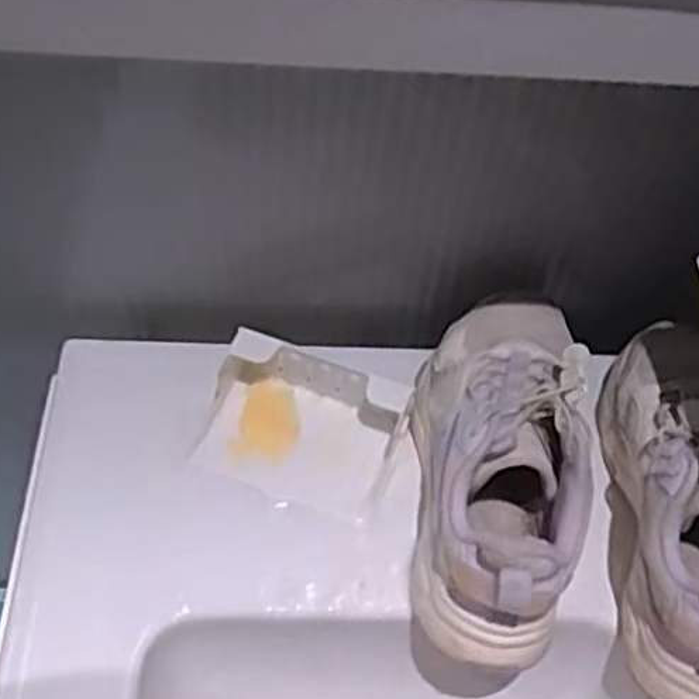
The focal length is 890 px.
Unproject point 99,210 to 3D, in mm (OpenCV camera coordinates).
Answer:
(-161, -90, 576)

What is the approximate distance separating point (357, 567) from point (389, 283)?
208 mm

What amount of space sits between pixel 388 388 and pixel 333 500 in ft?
0.257

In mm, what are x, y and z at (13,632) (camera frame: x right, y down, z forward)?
(-187, 157, 497)

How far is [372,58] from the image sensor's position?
366mm

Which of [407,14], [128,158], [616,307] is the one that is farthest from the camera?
[616,307]

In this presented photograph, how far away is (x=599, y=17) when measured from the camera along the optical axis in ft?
1.139

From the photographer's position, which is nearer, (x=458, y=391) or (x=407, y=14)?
(x=407, y=14)

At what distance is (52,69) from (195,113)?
0.127 m

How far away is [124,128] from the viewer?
0.500 meters

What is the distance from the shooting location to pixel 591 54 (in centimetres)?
35.9

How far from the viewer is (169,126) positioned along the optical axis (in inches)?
19.97

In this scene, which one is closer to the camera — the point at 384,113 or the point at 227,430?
the point at 384,113

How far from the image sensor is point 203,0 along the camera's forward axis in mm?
343

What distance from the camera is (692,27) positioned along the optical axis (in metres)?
0.354

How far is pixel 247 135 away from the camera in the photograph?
522mm

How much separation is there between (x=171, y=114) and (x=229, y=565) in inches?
10.38

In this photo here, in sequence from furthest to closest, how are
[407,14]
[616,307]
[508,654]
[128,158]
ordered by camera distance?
[616,307] > [128,158] > [508,654] > [407,14]

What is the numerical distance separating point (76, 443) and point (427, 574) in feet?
0.766

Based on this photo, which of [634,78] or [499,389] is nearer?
[634,78]

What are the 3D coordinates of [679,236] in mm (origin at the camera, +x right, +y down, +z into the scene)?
(217, -75, 590)

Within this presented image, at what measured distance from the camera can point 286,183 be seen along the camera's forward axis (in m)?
0.566

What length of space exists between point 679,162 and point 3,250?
44.5 cm
